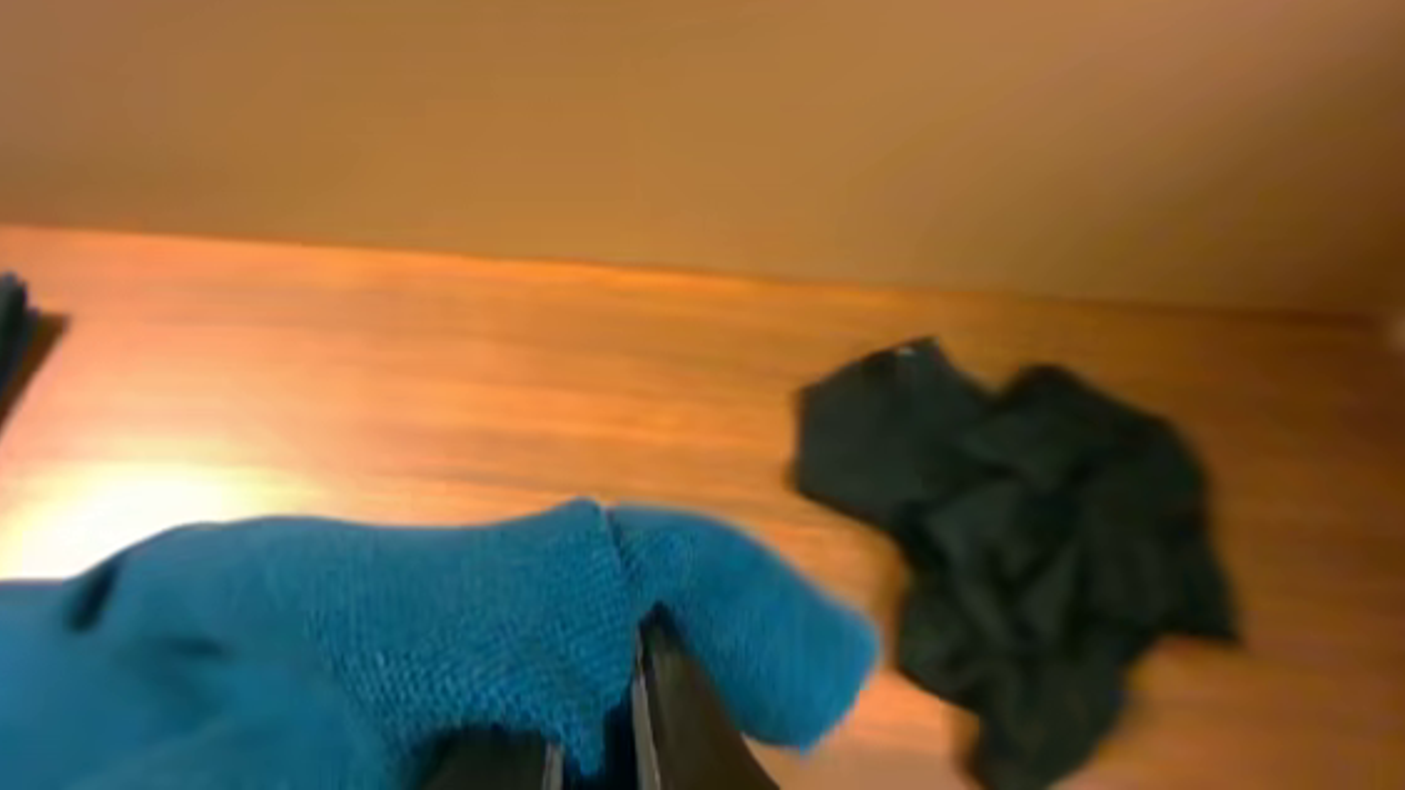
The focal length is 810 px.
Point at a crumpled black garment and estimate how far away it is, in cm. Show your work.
Position in the image: (1020, 514)
Edges: (918, 340), (1124, 696)
Size in pixels = √((1124 - 918)² + (696 - 340)²) = 411 px
Physical size ≈ 28.8 cm
Depth = focal length · physical size / size in pixels = 810 · 28.8 / 411 = 56.8 cm
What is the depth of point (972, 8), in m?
0.500
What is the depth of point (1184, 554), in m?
0.554
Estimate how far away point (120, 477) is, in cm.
64.4
